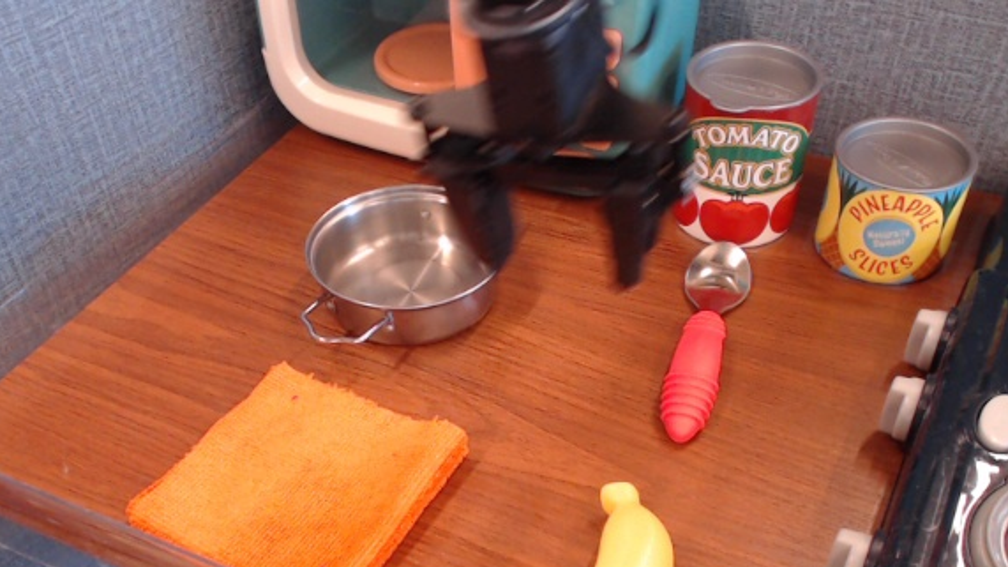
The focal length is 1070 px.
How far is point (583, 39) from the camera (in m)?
0.347
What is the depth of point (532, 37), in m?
0.321
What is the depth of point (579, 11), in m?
0.325
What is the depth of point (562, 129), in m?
0.352
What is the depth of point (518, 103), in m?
0.350
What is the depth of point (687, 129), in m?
0.345
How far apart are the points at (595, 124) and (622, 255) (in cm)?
4.9
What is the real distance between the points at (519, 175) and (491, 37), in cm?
6.7
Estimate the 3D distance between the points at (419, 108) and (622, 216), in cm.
8.2
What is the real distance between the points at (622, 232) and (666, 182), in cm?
2.3
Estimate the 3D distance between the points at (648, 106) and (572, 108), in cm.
2.7
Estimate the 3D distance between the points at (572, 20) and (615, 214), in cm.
6.9
